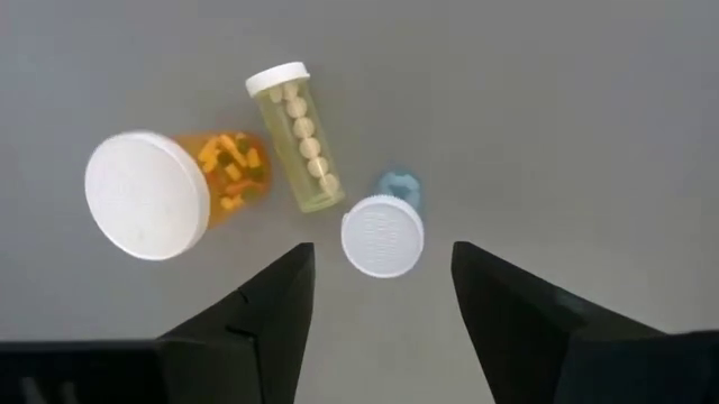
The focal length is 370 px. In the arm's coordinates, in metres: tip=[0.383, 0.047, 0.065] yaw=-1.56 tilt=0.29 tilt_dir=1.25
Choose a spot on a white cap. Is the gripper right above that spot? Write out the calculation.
White cap: pixel (382, 233)
Where the gripper would land: (395, 255)
Gap right in the image ~ -0.005 m
Gap up in the image ~ 0.006 m
Image right, in the arm's axes = (cos(yaw), sin(yaw)) = (cos(-1.56), sin(-1.56)) = (0.011, -1.000)
Image up, in the arm's axes = (-sin(yaw), cos(yaw)) = (1.000, 0.011)
Move = gap right * image right + gap up * image up = -0.005 * (0.011, -1.000) + 0.006 * (1.000, 0.011) = (0.006, 0.005) m
New position = tip + move = (0.383, 0.047) + (0.006, 0.005) = (0.389, 0.052) m
Length of the move = sqrt(0.006**2 + 0.005**2) = 0.008 m
Lined up (within 0.02 m)? 0.008 < 0.02, so yes
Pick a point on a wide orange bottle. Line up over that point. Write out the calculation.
Wide orange bottle: pixel (157, 193)
Where the gripper would land: (395, 255)
Gap right in the image ~ -0.078 m
Gap up in the image ~ 0.017 m
Image right, in the arm's axes = (cos(yaw), sin(yaw)) = (cos(-1.56), sin(-1.56)) = (0.011, -1.000)
Image up, in the arm's axes = (-sin(yaw), cos(yaw)) = (1.000, 0.011)
Move = gap right * image right + gap up * image up = -0.078 * (0.011, -1.000) + 0.017 * (1.000, 0.011) = (0.016, 0.078) m
New position = tip + move = (0.383, 0.047) + (0.016, 0.078) = (0.399, 0.125) m
Length of the move = sqrt(0.016**2 + 0.078**2) = 0.080 m
Already lined up (within 0.02 m)? 0.080 >= 0.02, so no
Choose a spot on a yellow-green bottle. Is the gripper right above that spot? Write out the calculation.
Yellow-green bottle: pixel (294, 137)
Where the gripper would land: (395, 255)
Gap right in the image ~ -0.055 m
Gap up in the image ~ 0.031 m
Image right, in the arm's axes = (cos(yaw), sin(yaw)) = (cos(-1.56), sin(-1.56)) = (0.011, -1.000)
Image up, in the arm's axes = (-sin(yaw), cos(yaw)) = (1.000, 0.011)
Move = gap right * image right + gap up * image up = -0.055 * (0.011, -1.000) + 0.031 * (1.000, 0.011) = (0.030, 0.055) m
New position = tip + move = (0.383, 0.047) + (0.030, 0.055) = (0.413, 0.102) m
Length of the move = sqrt(0.030**2 + 0.055**2) = 0.063 m
Lined up (within 0.02 m)? 0.063 >= 0.02, so no
